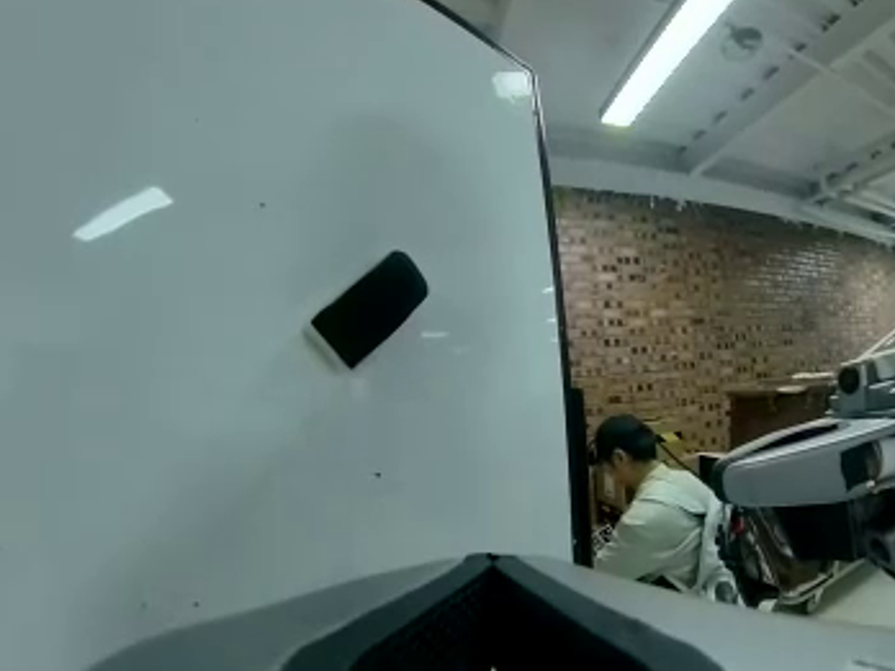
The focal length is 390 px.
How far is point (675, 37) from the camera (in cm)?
118.8
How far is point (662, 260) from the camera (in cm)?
262.9
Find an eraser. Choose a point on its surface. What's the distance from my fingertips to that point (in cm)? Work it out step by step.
Where the fingertips would meet: at (519, 550), depth ≈ 11.0 cm
Eraser: at (363, 307), depth ≈ 32.8 cm
Forward = object depth - fingertip depth = 32.8 - 11.0 = 21.8 cm
Right of the fingertips ≈ -12.1 cm
Down from the fingertips ≈ -11.1 cm
Distance = sqrt(forward^2 + right^2 + down^2) = sqrt(21.8^2 + (-12.1)^2 + (-11.1)^2) = 27.3 cm
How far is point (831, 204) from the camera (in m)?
3.035
